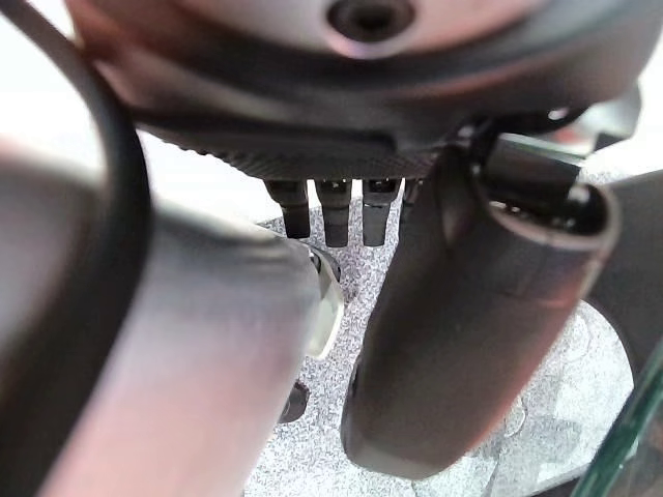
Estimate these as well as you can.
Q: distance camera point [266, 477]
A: 540 millimeters
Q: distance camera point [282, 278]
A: 107 millimeters
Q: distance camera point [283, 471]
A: 545 millimeters
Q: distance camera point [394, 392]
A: 86 millimeters
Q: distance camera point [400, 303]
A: 77 millimeters
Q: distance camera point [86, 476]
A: 59 millimeters
